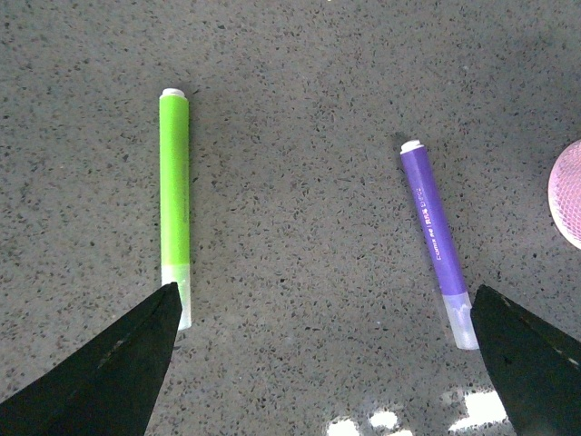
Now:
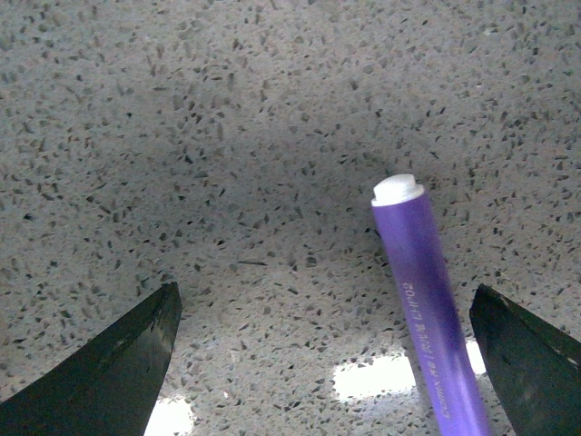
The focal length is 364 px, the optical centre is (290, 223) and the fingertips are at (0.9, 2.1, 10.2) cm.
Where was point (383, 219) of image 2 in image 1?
[407, 162]
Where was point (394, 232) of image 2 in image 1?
[412, 168]
